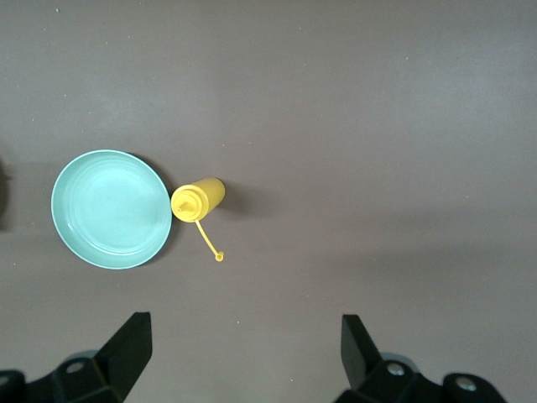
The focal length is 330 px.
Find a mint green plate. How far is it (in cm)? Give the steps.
Location: (112, 208)
Opposite edges: (67, 165), (156, 254)
Apparent size = √((156 − 67)² + (254 − 165)²) = 126 px
True size ≈ 20.1 cm
Distance = focal length × true size ÷ apparent size = 330 × 20.1 ÷ 126 = 52.6 cm
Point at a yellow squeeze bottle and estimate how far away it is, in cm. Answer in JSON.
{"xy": [200, 199], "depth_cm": 39.0}
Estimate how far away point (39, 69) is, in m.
0.514
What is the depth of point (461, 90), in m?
0.503
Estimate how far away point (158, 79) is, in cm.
51.2
